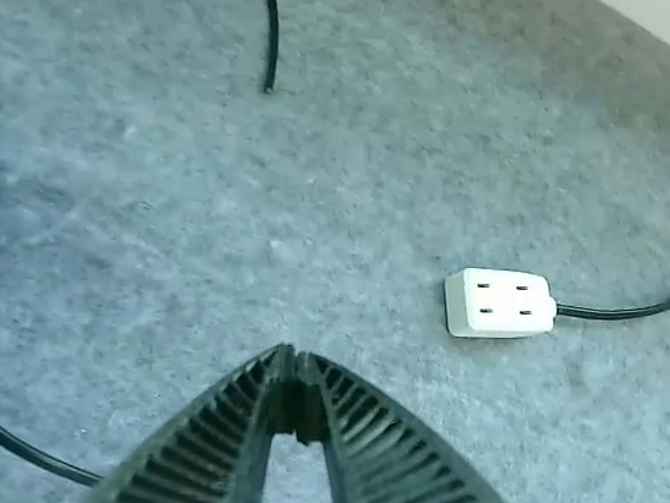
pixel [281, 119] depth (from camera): 0.274 metres
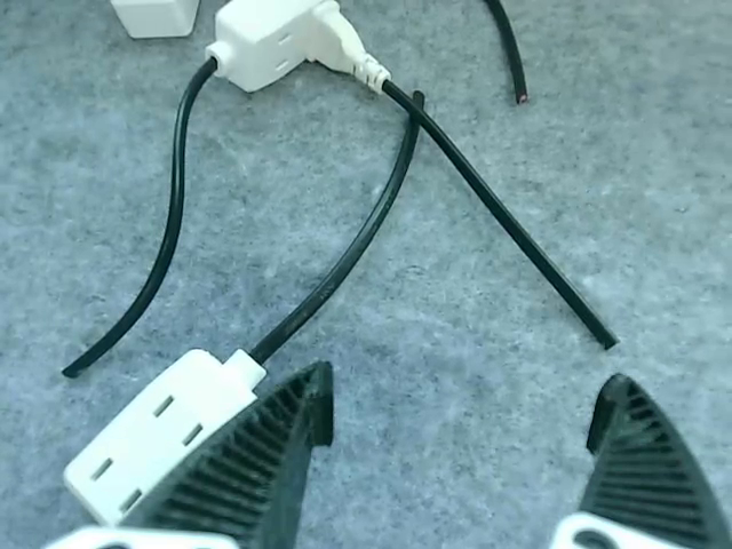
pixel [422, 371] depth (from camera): 0.166 metres
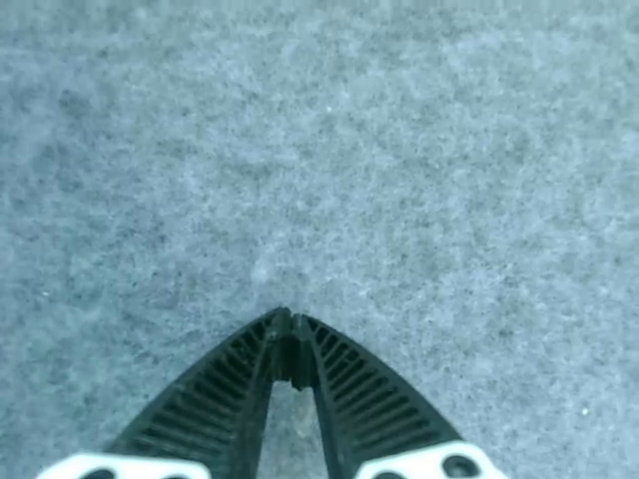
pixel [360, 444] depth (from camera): 0.081 metres
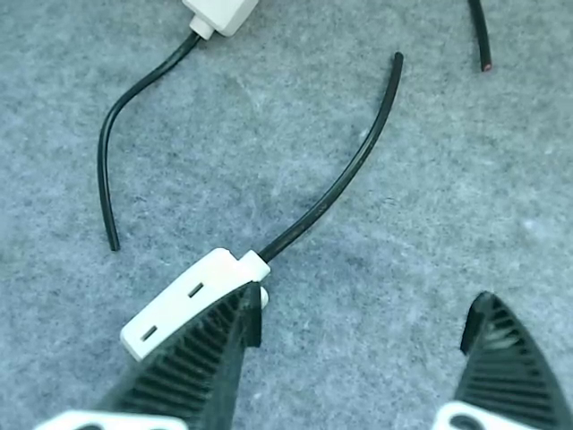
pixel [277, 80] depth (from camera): 0.205 metres
